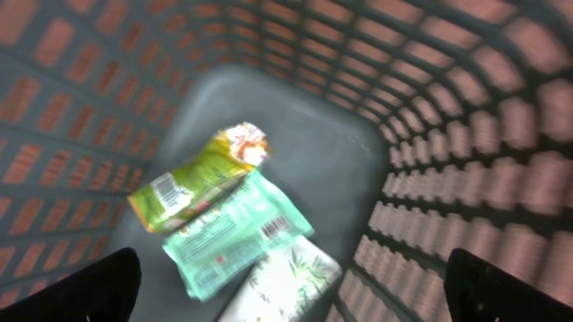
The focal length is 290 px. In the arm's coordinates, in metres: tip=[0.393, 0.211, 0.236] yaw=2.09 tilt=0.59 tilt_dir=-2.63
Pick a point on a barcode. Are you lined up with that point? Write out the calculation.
Barcode: at (277, 224)
Where the gripper would land: (285, 222)
Gap right in the image: about -0.008 m
Gap up in the image: about -0.001 m
Image right, in the arm's axes = (cos(yaw), sin(yaw)) = (cos(2.09), sin(2.09)) = (-0.496, 0.868)
Image up, in the arm's axes = (-sin(yaw), cos(yaw)) = (-0.868, -0.496)
Move = gap right * image right + gap up * image up = -0.008 * (-0.496, 0.868) + (-0.001) * (-0.868, -0.496) = (0.005, -0.006) m
New position = tip + move = (0.393, 0.211) + (0.005, -0.006) = (0.398, 0.205) m
Length of the move = sqrt(0.005^2 + (-0.006)^2) = 0.008 m
Lined up (within 0.02 m)? 0.008 < 0.02, so yes
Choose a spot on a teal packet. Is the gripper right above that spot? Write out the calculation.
Teal packet: at (255, 223)
Where the gripper would land: (285, 222)
Gap right in the image: about -0.030 m
Gap up in the image: about 0.001 m
Image right, in the arm's axes = (cos(yaw), sin(yaw)) = (cos(2.09), sin(2.09)) = (-0.496, 0.868)
Image up, in the arm's axes = (-sin(yaw), cos(yaw)) = (-0.868, -0.496)
Move = gap right * image right + gap up * image up = -0.030 * (-0.496, 0.868) + 0.001 * (-0.868, -0.496) = (0.014, -0.027) m
New position = tip + move = (0.393, 0.211) + (0.014, -0.027) = (0.407, 0.184) m
Length of the move = sqrt(0.014^2 + (-0.027)^2) = 0.030 m
Lined up (within 0.02 m)? 0.030 >= 0.02, so no
